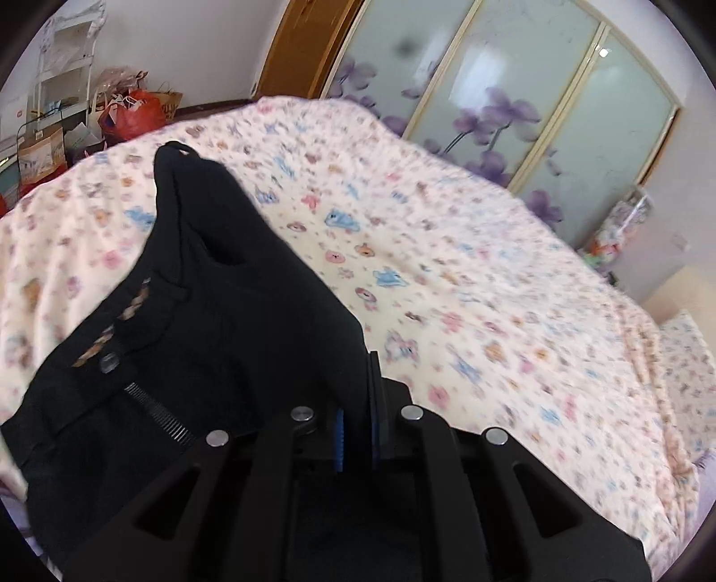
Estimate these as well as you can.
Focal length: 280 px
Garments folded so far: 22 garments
**Question:** How far does the camera sit from the point at (304, 68)? (Unit: metres) Format: JSON
**Answer:** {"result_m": 1.66}

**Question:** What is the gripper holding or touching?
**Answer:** A piece of black clothing

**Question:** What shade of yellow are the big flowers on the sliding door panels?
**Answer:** The big flowers on the panels are purple, not yellow.

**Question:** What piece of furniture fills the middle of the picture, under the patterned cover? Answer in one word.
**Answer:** Bed

**Question:** Which of the wardrobe near (515, 89) and the point at (572, 225) is at the greater distance from the camera? Format: JSON
**Answer:** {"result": "point at (572, 225)"}

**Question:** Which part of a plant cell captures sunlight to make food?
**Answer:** The chloroplast

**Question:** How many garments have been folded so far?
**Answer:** So far, 22 garments have been folded.

